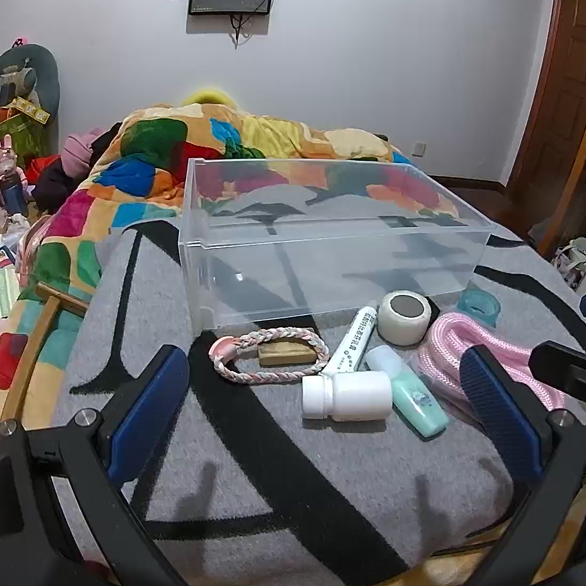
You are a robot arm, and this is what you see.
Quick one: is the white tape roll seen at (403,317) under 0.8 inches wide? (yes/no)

No

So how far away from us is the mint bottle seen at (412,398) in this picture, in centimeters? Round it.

About 18 centimeters

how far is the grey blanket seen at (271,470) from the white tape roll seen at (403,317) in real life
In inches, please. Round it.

About 5 inches

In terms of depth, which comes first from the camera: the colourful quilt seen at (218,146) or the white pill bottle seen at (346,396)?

The white pill bottle

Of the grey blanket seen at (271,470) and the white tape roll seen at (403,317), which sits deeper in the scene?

The white tape roll

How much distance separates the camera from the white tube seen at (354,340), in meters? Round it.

About 0.22 meters

